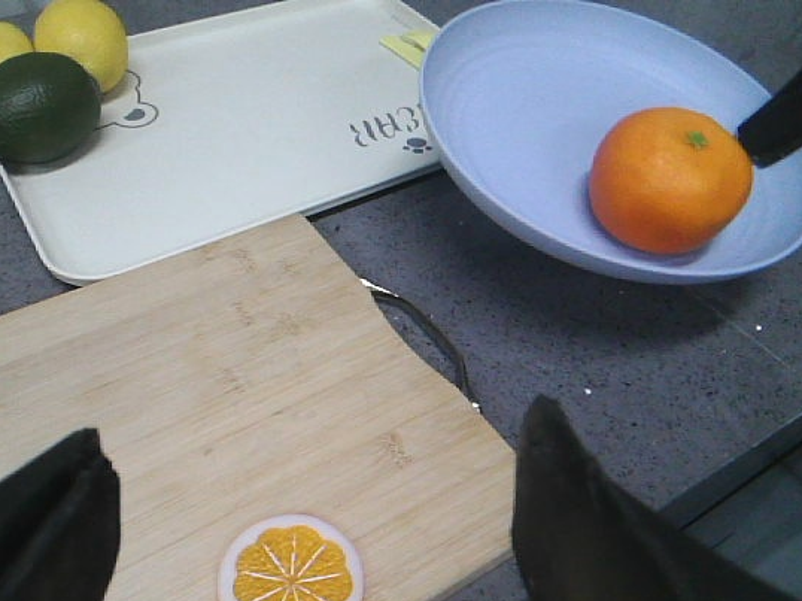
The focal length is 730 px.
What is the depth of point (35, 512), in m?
0.087
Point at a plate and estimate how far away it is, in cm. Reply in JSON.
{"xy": [528, 81], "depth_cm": 44.1}
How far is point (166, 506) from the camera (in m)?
0.320
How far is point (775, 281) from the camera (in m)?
0.437
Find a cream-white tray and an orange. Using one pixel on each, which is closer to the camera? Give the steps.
Cream-white tray: pixel (249, 118), depth: about 54.8 cm
Orange: pixel (670, 178), depth: about 35.6 cm
Compare the depths: 35.6 < 54.8
Closer to the camera: orange
